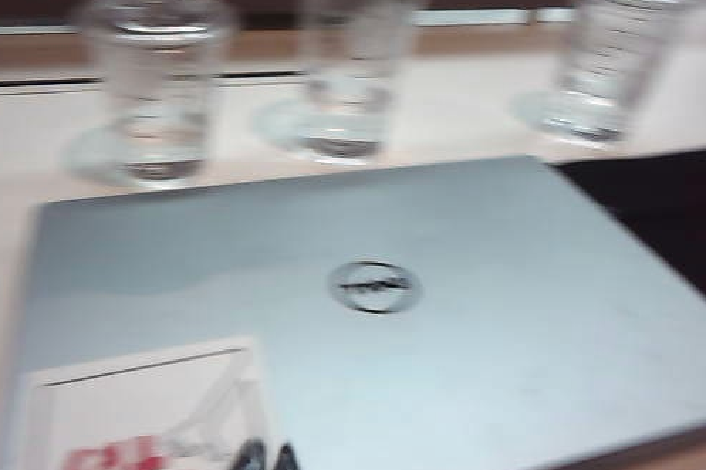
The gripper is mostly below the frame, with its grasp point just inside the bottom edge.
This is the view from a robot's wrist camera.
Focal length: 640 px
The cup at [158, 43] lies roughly 31.0 centimetres from the fingertips.
